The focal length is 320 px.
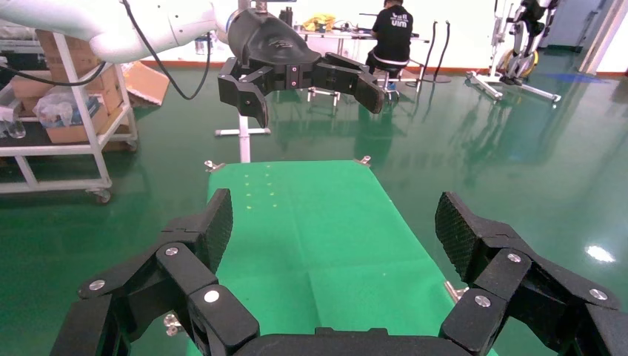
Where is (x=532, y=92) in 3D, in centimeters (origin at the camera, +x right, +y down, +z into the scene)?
(300.7, -123.8, 444.3)

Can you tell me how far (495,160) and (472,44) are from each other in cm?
270.2

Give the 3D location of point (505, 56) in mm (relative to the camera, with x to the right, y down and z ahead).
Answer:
(2691, -1774, 4553)

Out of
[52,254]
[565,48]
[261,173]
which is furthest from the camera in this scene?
[565,48]

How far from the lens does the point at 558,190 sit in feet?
8.350

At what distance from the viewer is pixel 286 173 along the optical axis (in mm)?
1159

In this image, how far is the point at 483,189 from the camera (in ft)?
8.344

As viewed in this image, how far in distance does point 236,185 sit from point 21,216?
5.764ft

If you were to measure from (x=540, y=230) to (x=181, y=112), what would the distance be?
3362mm

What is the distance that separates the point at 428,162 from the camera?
286.2 cm

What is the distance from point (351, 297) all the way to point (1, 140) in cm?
229.8

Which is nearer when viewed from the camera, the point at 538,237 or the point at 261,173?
the point at 261,173

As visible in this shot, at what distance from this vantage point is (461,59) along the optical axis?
4875 mm

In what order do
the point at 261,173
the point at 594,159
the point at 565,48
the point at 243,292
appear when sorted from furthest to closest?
the point at 565,48 > the point at 594,159 > the point at 261,173 > the point at 243,292

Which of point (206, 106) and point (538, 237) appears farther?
point (206, 106)

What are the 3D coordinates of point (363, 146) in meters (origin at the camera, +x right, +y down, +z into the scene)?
(0.458, -0.336, 3.100)

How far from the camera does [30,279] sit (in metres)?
1.570

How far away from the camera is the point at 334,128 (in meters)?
3.429

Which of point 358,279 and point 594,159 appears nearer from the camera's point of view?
point 358,279

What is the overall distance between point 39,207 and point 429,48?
15.525 feet

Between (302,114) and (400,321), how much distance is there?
128.67 inches

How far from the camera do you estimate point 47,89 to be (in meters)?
1.950

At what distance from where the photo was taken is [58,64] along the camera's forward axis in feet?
5.732
